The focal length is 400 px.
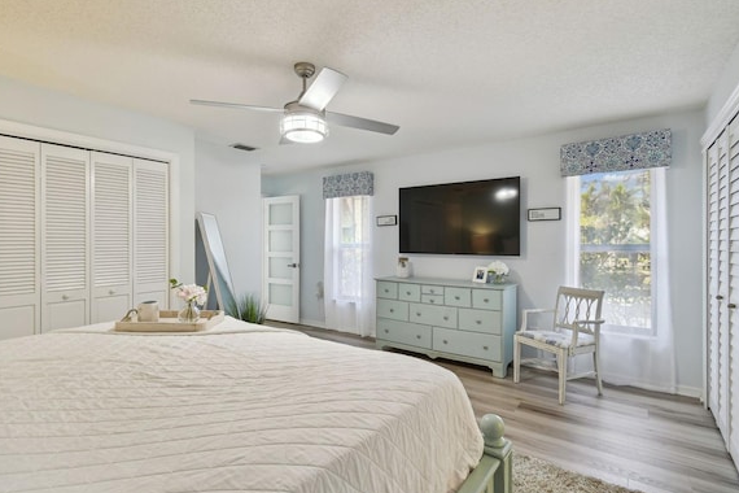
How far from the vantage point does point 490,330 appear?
3864mm

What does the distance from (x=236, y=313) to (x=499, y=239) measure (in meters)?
2.91

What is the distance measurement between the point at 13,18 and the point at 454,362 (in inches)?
168

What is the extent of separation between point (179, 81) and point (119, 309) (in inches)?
75.0

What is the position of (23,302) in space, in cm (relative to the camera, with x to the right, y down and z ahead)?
(-241, 39, 271)

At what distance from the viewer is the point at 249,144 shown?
14.2 ft

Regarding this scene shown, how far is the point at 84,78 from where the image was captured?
103 inches

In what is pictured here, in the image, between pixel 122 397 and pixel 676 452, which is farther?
pixel 676 452

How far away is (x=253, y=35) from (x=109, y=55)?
3.06 ft

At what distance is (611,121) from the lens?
11.7 feet

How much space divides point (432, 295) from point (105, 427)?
3491 mm

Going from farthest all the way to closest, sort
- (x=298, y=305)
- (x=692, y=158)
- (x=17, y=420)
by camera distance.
(x=298, y=305), (x=692, y=158), (x=17, y=420)

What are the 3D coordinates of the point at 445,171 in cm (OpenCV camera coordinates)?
(88, -87, 466)

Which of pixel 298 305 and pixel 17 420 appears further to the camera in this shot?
pixel 298 305

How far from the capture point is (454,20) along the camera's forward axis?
1.95 meters

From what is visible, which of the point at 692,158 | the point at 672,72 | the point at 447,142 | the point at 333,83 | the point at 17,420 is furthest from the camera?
the point at 447,142

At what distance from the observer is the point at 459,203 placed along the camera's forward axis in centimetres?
448

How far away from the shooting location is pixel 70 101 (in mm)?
2935

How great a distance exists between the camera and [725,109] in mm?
2342

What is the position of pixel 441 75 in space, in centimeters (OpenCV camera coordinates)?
(46, -110, 259)

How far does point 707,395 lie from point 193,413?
12.2ft

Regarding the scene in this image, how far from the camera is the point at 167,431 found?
104 centimetres

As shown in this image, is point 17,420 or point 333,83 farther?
point 333,83
